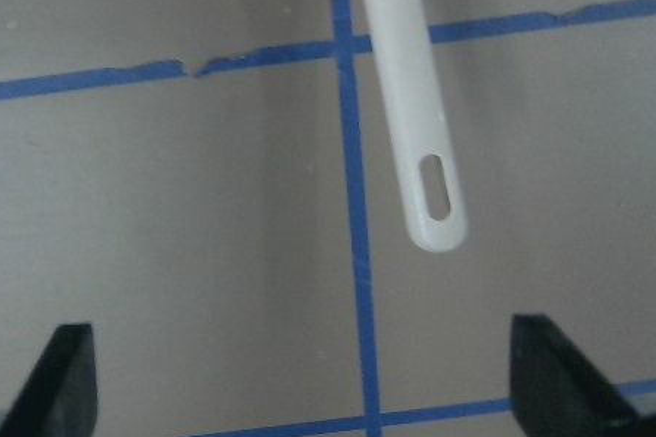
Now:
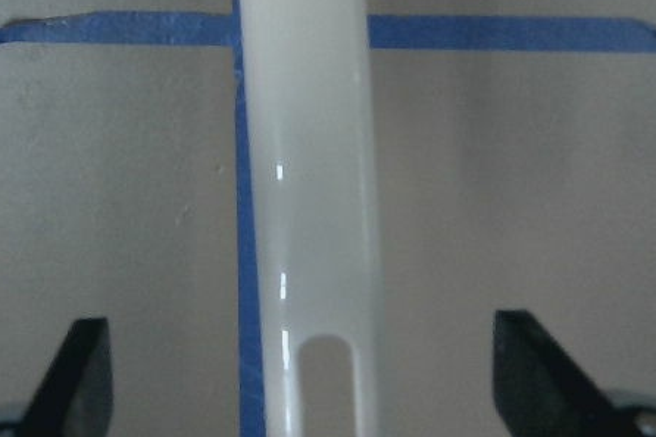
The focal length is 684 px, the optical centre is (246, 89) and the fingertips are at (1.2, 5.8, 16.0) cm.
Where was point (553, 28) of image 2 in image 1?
[502, 22]
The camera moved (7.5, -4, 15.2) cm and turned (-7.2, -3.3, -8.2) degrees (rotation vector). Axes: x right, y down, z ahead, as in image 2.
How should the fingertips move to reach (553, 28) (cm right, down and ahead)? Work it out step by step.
In image 1: (502, 22)
Lens distortion: small
Corrected for the turn = (502, 22) rotated by (7.2, 3.3, 8.2) degrees = (566, -27)
Disparity in y = -27 - 28 = -55 px
Pixels from centre = -27 - 89 = -116 px
Depth = (focal length · move down - pixels from centre · move ahead) / disparity = (684 · (-4) - (-116) · 15.2) / (-55) = (-2736 - (-1763.2)) / (-55) = -972.8 / (-55) = 17.7 cm
Right of the camera = (x - centre x) · depth / focal length = (553 - 246) · 17.7 / 684 = 7.9 cm
Down from the camera = (y - centre y) · depth / focal length = (28 - 89) · 17.7 / 684 = -1.6 cm
From the fingertips = (right, down, depth) - fingertips = (7.9, -1.6, 17.7) - (1.2, 5.8, 16.0) = (6.7, -7.4, 1.7) cm
If I closed now, would that point be between the fingertips? no
